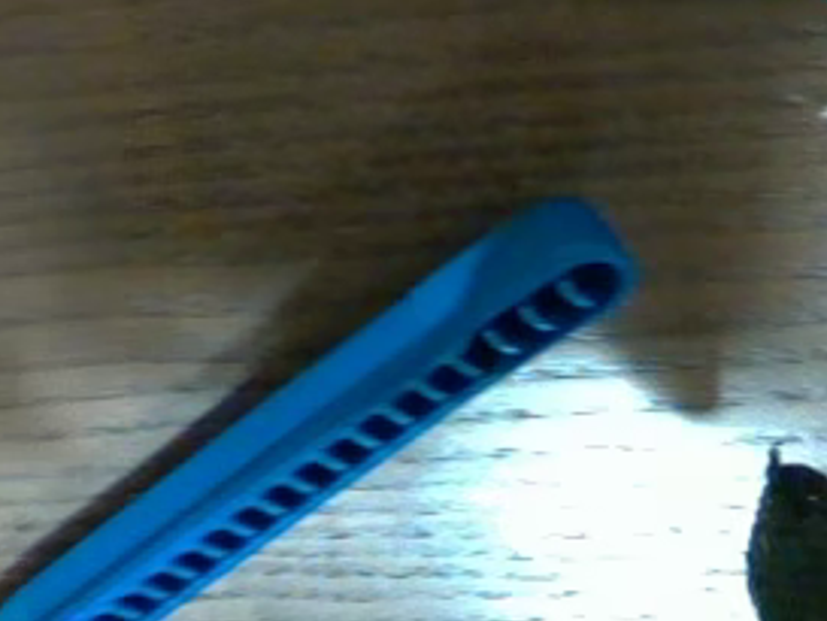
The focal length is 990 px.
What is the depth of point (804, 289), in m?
0.103
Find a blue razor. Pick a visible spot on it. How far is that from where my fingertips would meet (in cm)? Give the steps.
Where the fingertips would meet: pixel (315, 523), depth ≈ 9.5 cm
Blue razor: pixel (543, 274), depth ≈ 9.2 cm
Forward = object depth − fingertip depth = 9.2 − 9.5 = -0.3 cm
Right of the fingertips ≈ 2.1 cm
Down from the fingertips ≈ -2.4 cm
Total distance = √(forward² + right² + down²) = √((-0.3)² + 2.1² + (-2.4)²) = 3.2 cm
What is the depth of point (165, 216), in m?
0.108
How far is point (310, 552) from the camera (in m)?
0.117
